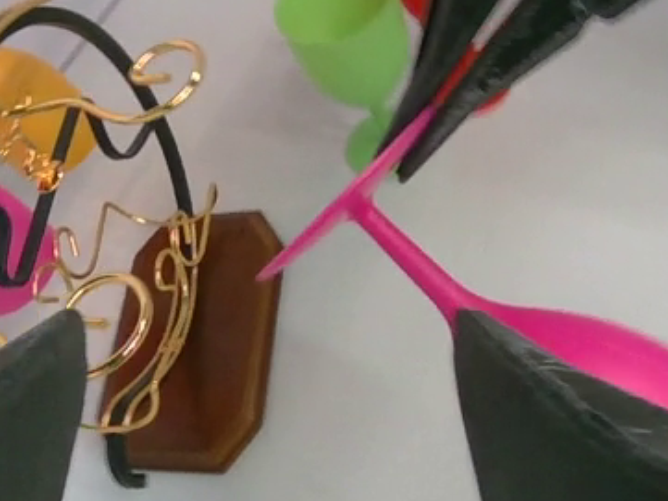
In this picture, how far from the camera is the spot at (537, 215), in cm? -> Somewhere near 53.8cm.
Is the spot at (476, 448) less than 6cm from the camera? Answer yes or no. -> No.
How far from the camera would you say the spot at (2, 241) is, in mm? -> I'd say 365mm.
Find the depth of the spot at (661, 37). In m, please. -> Roughly 0.583m.
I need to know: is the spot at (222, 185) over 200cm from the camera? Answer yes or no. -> No.
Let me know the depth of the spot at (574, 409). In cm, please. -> The camera is 9.4cm from the spot at (574, 409).
